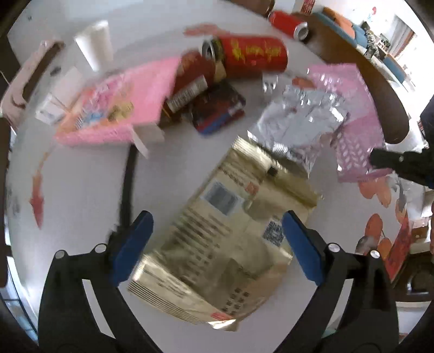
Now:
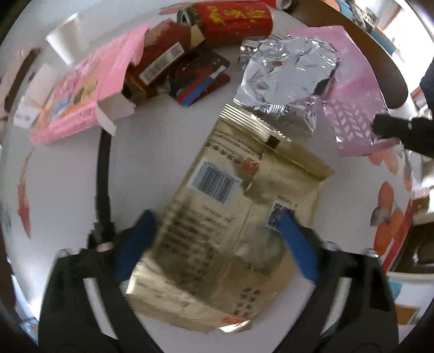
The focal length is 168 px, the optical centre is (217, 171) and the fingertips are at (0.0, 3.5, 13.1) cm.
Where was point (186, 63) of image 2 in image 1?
[207, 94]
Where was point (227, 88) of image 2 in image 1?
[241, 121]
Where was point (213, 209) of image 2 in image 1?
[218, 219]
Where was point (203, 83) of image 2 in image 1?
[221, 117]
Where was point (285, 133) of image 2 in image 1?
[284, 165]
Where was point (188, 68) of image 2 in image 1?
[209, 102]
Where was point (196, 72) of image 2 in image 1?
[216, 106]
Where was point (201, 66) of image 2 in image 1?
[221, 101]
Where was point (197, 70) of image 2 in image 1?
[217, 105]
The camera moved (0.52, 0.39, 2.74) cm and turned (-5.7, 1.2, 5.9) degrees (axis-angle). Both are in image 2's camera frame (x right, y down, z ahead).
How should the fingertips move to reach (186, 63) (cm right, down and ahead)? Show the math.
In image 1: (207, 94)
Lens distortion: too large to triangulate
Depth ~ 13.6 cm
Right of the camera ~ -3.1 cm
Down from the camera ~ -10.5 cm
Offset = (right, down, depth) - fingertips = (-3.1, -10.5, 13.6) - (0.0, 3.5, 13.1) = (-3.1, -14.0, 0.5) cm
Between the fingers? no
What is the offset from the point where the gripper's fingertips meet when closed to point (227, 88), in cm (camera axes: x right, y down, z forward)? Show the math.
In image 1: (241, 121)
Lens distortion: too large to triangulate
Depth ~ 14.3 cm
Right of the camera ~ 0.9 cm
Down from the camera ~ -7.8 cm
Offset = (right, down, depth) - fingertips = (0.9, -7.8, 14.3) - (0.0, 3.5, 13.1) = (0.9, -11.3, 1.2) cm
Between the fingers? no
